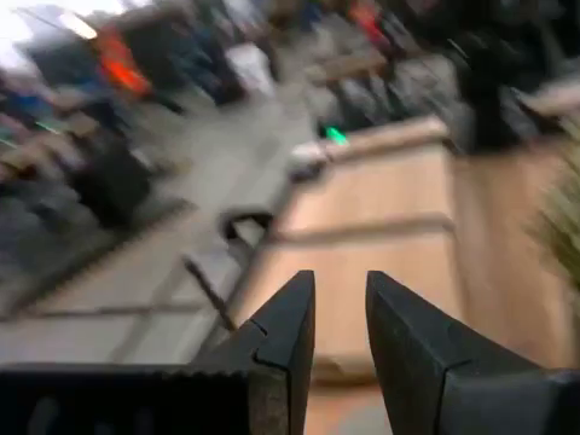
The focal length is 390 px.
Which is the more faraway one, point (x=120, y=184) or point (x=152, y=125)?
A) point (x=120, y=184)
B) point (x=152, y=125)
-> B
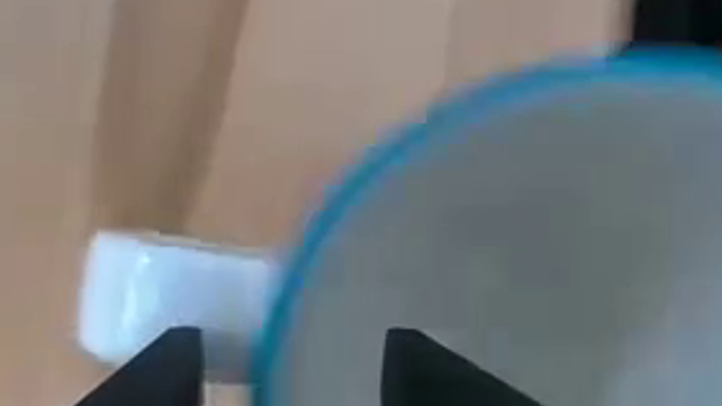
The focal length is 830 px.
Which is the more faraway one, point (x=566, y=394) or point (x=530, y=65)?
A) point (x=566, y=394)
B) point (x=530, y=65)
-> B
